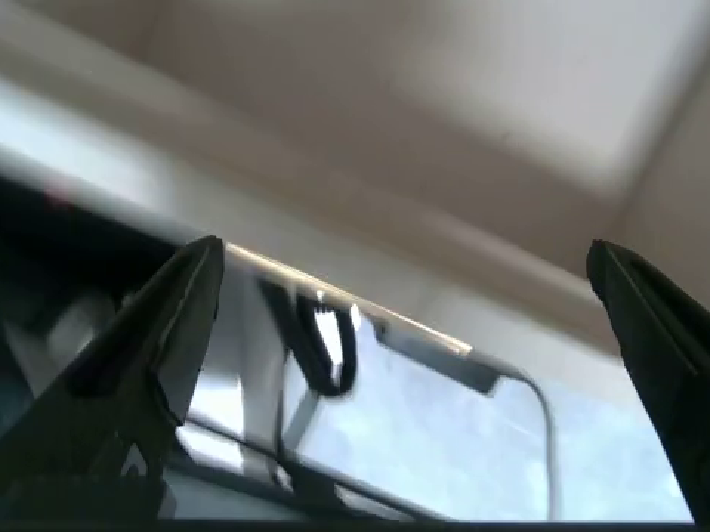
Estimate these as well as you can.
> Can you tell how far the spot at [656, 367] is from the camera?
93 mm
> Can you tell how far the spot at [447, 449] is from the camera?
831 mm
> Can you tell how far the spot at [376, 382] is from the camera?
773 mm
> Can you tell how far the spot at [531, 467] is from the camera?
846 mm
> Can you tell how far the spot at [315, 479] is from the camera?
306 mm
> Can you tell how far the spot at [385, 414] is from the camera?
803 mm
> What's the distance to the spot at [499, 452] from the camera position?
832 mm
